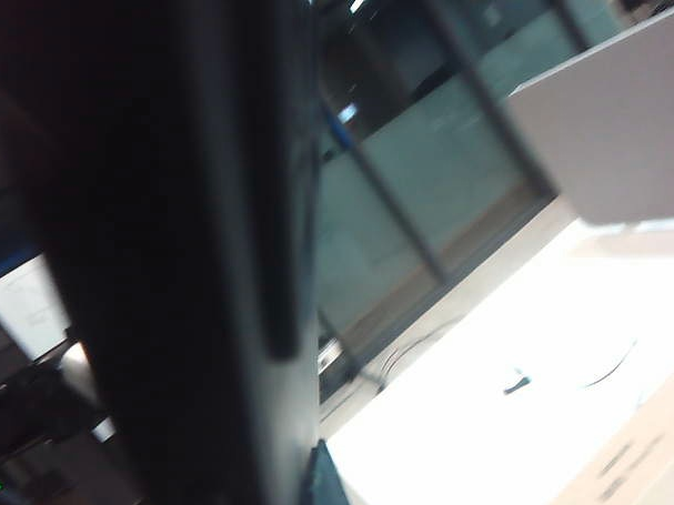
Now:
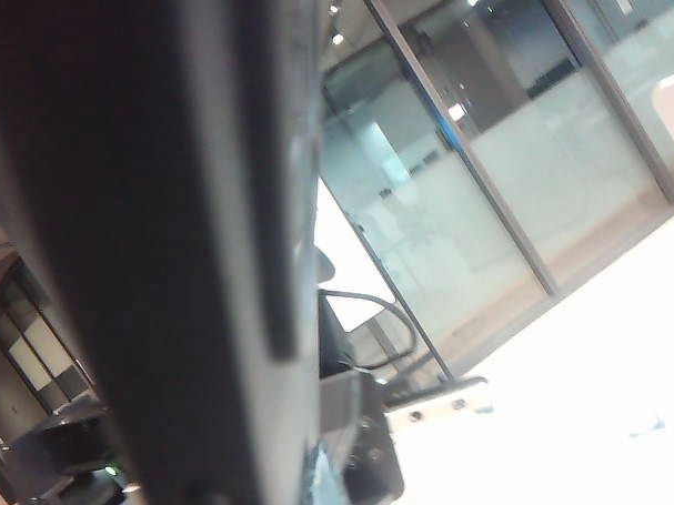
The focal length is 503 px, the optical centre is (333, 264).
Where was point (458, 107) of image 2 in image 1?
[348, 108]
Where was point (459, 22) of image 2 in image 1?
[343, 28]
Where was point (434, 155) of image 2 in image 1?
[329, 155]
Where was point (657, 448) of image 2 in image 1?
[522, 401]
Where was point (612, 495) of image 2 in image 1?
[487, 445]
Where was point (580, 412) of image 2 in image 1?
[460, 378]
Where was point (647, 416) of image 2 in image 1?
[514, 375]
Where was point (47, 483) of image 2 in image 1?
out of view
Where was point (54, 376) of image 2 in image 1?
out of view
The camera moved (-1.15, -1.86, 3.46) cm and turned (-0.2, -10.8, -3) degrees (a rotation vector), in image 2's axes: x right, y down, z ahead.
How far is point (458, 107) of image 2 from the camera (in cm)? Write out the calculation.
Same point in image 1: (348, 108)
Lens distortion: small
Without the rotation = (348, 108) rotated by (0.2, 10.8, 3) degrees = (453, 106)
Shift in x = 453 - 458 = -5 px, too small to triangulate
Depth ≈ 373.5 cm
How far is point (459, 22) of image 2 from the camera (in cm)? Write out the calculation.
Same point in image 1: (343, 28)
Lens distortion: small
Without the rotation = (343, 28) rotated by (0.2, 10.8, 3) degrees = (452, 23)
Shift in x = 452 - 459 = -7 px, too small to triangulate
Depth ≈ 374.3 cm
